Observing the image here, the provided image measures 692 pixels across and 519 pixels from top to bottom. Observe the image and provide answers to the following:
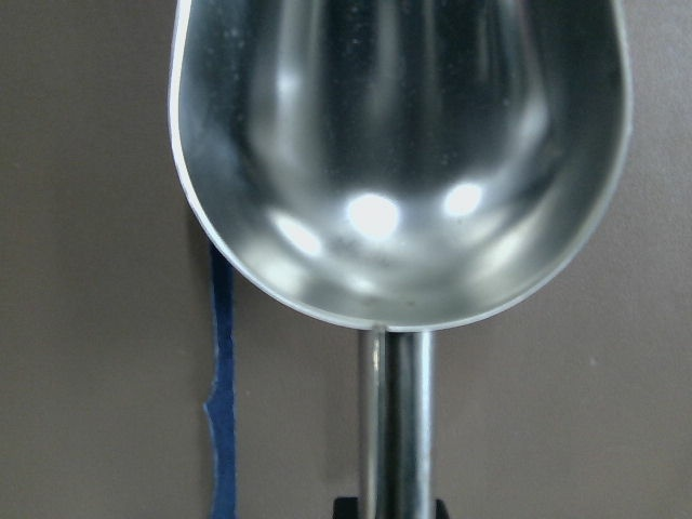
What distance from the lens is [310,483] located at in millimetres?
167

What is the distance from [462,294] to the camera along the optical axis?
0.127m

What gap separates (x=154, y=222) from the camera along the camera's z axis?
0.149 m

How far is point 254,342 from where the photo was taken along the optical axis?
0.517 ft

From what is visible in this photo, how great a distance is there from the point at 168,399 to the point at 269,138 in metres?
0.089

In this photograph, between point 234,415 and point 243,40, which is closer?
point 243,40

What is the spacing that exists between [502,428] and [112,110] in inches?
6.23

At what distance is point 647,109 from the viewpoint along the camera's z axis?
0.155 metres

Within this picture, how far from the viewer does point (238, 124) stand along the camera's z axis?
0.128m

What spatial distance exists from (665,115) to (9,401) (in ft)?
0.733

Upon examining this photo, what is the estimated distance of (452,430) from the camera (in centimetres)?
16.8

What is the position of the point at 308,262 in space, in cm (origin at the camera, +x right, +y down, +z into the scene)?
(-1.0, 0.1, 12.9)

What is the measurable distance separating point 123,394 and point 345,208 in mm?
92

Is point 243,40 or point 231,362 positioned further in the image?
point 231,362

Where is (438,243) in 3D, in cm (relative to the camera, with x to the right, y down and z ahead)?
(2.5, -0.4, 13.5)

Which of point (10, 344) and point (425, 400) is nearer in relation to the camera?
point (425, 400)

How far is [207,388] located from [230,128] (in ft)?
0.271

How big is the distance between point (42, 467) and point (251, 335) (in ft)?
0.261

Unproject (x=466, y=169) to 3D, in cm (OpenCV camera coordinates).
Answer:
(3.3, -2.5, 13.9)

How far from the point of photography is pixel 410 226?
0.136 meters

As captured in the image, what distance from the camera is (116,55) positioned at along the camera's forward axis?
0.141 m
